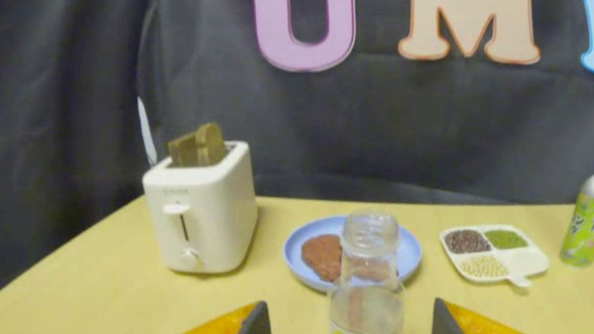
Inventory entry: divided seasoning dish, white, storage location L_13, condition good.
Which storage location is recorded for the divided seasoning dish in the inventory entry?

The recorded storage location is L_13.

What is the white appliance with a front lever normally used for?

It is normally used for toasting slices of bread.

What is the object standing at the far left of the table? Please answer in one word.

Toaster

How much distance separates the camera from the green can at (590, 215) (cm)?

32.3

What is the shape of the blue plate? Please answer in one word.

Round

